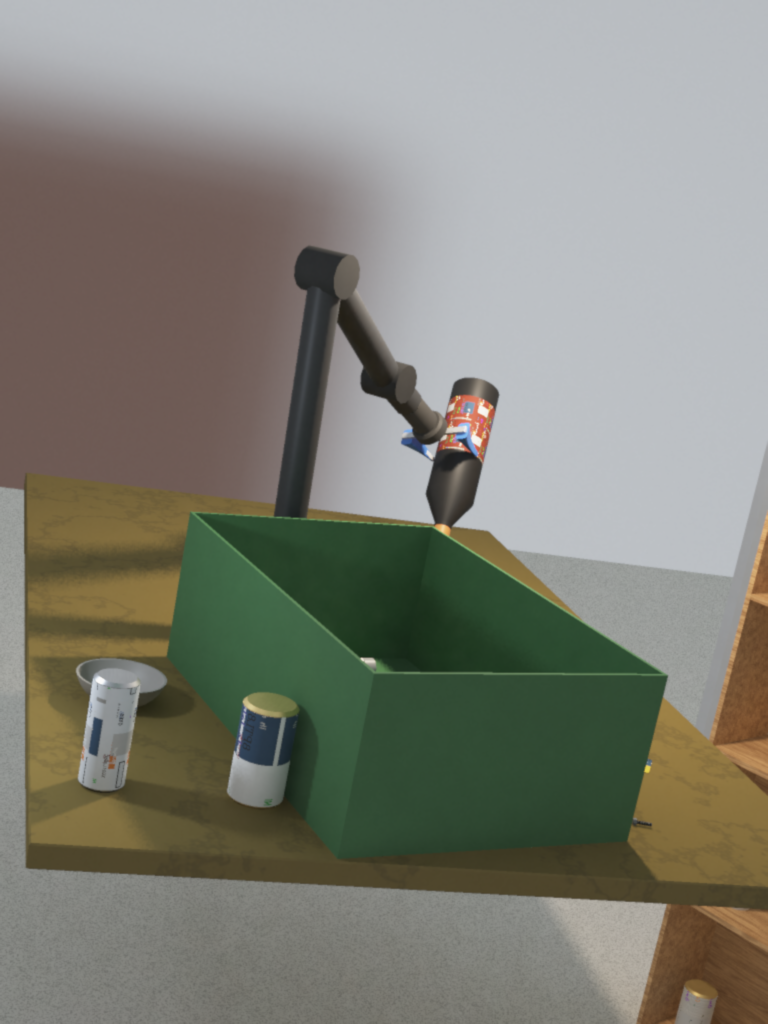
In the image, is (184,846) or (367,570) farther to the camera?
(367,570)

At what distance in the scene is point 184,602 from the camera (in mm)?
2088

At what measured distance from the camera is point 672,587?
6.624 metres

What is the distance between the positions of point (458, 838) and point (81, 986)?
4.499ft

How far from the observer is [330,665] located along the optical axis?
1671 millimetres

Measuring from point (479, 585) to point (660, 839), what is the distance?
474 mm

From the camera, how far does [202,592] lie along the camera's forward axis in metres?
2.029

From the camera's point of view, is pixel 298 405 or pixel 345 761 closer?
pixel 345 761

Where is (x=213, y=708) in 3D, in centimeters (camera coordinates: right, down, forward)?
(-22.8, 26.2, 197.0)

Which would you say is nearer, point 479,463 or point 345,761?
point 345,761

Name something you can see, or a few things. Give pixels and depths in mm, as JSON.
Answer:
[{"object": "can", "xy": [109, 730], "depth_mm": 1654}]

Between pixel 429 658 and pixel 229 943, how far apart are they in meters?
1.087

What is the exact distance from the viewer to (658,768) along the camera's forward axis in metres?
2.077

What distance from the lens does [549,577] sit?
20.949ft

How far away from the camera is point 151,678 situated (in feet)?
6.485

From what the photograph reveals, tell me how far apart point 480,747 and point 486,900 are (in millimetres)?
1862

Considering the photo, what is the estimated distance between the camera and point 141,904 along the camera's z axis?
3.112m

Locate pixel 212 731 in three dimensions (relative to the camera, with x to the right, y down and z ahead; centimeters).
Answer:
(-22.2, 28.4, 190.7)
